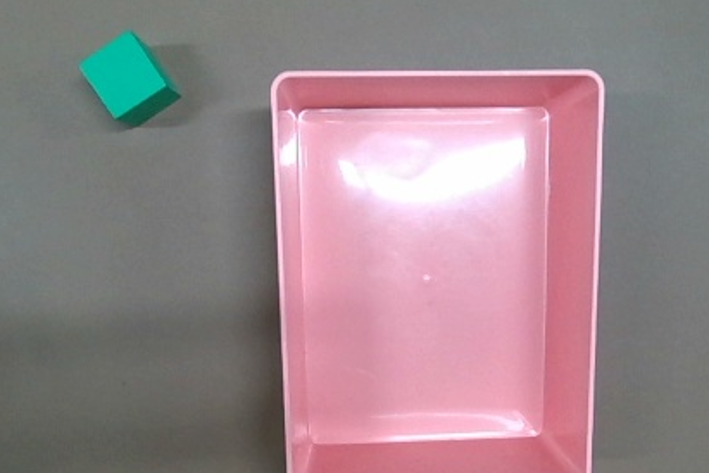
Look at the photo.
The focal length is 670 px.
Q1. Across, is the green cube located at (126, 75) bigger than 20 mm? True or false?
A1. True.

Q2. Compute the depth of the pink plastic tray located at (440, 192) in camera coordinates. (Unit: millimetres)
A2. Looking through the camera, the pink plastic tray located at (440, 192) is about 581 mm away.

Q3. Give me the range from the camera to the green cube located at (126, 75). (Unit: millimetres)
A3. The camera sees the green cube located at (126, 75) at a depth of 506 mm.

